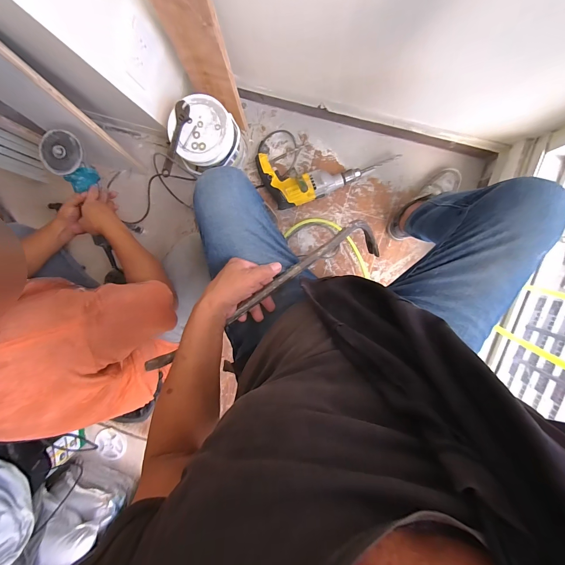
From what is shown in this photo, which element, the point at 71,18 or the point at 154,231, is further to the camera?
the point at 154,231

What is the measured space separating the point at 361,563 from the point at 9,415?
0.453 m

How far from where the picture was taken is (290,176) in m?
0.924

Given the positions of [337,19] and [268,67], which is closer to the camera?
[337,19]

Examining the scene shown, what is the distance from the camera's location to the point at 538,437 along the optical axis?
0.151 meters

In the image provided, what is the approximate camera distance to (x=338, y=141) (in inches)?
36.39

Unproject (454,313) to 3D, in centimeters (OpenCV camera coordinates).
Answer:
(28.2, 5.1, 46.6)

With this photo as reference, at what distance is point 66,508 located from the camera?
3.176 feet

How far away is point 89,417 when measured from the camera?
529 mm

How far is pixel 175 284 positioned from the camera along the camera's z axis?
26.03 inches

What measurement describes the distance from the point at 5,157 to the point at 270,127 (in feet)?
2.667

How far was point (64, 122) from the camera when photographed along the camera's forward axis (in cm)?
78.3

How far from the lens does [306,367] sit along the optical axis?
0.301 m

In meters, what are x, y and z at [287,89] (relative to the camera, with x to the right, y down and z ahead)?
(0.013, -0.555, 0.818)

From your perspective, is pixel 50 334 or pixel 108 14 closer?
pixel 50 334

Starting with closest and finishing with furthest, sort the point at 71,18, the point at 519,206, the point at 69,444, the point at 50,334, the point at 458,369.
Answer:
1. the point at 458,369
2. the point at 50,334
3. the point at 519,206
4. the point at 71,18
5. the point at 69,444

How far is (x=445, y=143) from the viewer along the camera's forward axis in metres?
0.852

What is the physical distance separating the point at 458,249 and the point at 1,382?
0.672 meters

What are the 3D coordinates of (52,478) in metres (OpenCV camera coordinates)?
(-0.845, 0.721, 1.046)

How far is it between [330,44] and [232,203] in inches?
18.38

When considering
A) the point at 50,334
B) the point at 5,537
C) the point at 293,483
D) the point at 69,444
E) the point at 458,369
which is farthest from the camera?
the point at 69,444

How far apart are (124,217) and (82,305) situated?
2.313 ft

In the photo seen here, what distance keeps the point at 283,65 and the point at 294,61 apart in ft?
0.119
